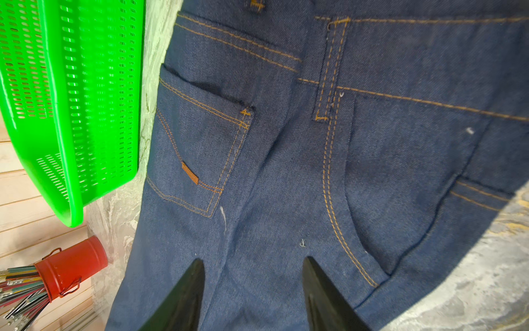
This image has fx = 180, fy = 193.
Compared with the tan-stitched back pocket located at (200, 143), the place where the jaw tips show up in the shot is lower.
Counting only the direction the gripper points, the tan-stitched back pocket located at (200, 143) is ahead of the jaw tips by 4.4 inches.
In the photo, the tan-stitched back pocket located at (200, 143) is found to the left of the gripper.
